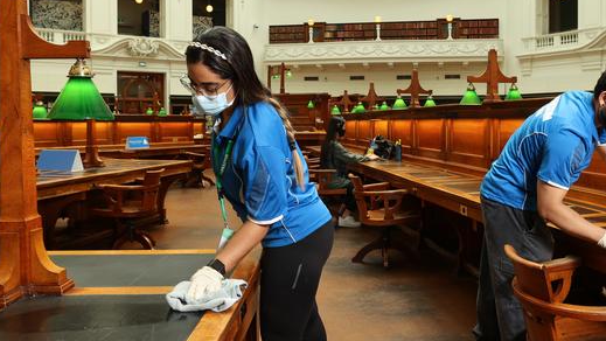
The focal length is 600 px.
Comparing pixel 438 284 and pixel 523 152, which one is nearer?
pixel 523 152

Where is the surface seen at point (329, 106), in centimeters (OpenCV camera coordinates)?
(75, -176, 1655)

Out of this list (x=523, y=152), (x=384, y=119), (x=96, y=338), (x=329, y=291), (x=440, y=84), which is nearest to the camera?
(x=96, y=338)

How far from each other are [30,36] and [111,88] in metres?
18.8

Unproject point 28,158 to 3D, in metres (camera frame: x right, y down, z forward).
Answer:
(-0.72, -0.03, 1.61)

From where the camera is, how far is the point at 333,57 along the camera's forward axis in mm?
20874

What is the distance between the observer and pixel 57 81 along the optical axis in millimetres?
18747

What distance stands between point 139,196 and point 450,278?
152 inches

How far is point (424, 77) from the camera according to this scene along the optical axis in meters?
21.1

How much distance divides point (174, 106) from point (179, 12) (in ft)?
10.6

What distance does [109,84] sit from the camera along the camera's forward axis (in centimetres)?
1943

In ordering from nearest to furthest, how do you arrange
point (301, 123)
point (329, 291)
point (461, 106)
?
point (329, 291) < point (461, 106) < point (301, 123)

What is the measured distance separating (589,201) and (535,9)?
18041mm

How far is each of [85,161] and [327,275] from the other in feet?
9.24

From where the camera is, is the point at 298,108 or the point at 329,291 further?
the point at 298,108

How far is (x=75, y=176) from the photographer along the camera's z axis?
16.2 feet

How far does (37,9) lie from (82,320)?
2224 cm

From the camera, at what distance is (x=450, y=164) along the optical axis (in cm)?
556

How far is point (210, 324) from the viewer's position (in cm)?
128

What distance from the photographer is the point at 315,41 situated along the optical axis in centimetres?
2151

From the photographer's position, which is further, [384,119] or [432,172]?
[384,119]

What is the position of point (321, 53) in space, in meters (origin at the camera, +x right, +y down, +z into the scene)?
(0.66, -4.10, 20.96)

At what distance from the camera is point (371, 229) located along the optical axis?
6.89 meters
